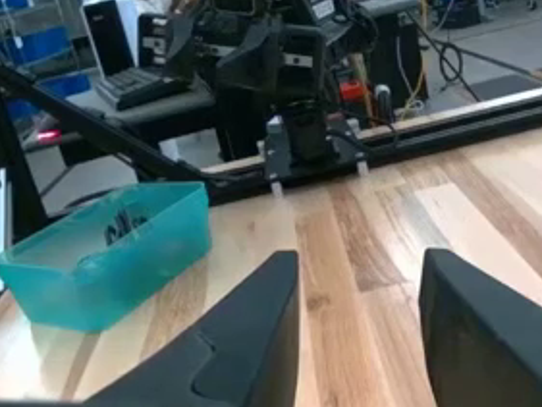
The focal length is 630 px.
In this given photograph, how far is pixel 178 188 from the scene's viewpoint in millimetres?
667

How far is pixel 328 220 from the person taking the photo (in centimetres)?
64.2

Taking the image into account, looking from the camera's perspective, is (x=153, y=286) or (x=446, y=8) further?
(x=446, y=8)

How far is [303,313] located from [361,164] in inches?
12.04

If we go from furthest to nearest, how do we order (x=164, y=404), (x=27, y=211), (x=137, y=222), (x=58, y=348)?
(x=27, y=211)
(x=137, y=222)
(x=58, y=348)
(x=164, y=404)

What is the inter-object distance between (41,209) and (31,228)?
26 mm

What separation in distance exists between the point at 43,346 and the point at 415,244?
1.098 feet

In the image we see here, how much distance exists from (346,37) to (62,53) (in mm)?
3902

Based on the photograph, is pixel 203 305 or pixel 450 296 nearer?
pixel 450 296

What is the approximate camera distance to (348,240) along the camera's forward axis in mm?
587

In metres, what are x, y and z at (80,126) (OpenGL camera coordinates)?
(-0.226, 0.092, -0.742)

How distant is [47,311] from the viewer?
578 millimetres

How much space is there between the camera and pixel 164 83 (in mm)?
1219

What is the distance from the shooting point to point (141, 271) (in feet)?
1.91

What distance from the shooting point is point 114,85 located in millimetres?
1313

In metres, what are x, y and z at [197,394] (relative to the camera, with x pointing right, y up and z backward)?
(-0.007, -0.018, -0.060)

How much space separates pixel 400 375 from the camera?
1.273 ft

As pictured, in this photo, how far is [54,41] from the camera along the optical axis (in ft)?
14.52

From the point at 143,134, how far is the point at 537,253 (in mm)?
792

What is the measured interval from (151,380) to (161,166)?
70.8 cm

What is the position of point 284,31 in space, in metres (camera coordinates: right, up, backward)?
(0.013, 0.167, -0.594)

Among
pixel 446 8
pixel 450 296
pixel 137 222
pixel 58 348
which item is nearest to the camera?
pixel 450 296

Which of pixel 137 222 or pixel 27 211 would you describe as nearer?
pixel 137 222
